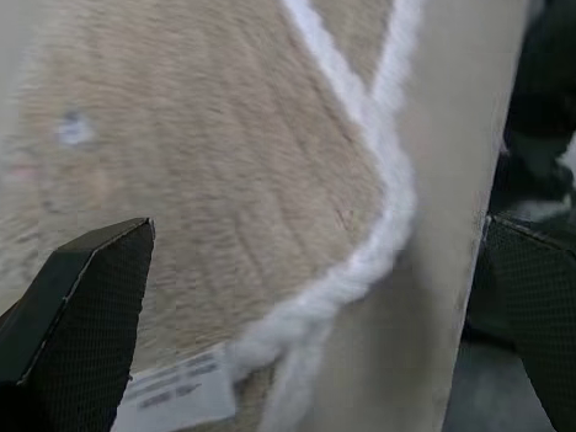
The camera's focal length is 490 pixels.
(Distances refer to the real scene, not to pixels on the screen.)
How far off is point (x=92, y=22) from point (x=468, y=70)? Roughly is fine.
Straight line: 0.13 m.

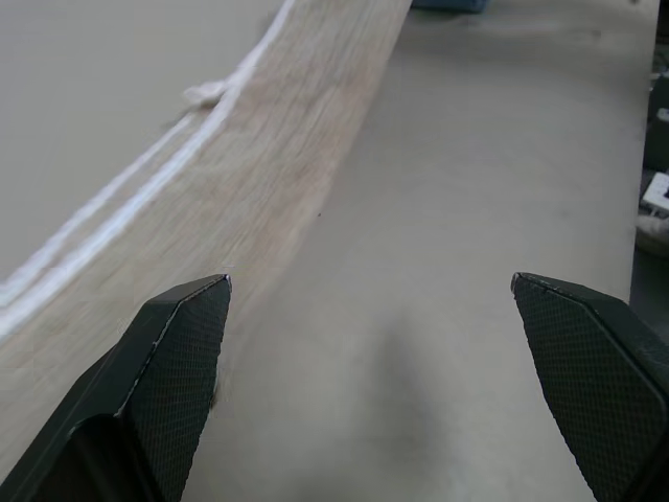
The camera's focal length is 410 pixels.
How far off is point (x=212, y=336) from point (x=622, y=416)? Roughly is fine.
Straight line: 0.08 m.

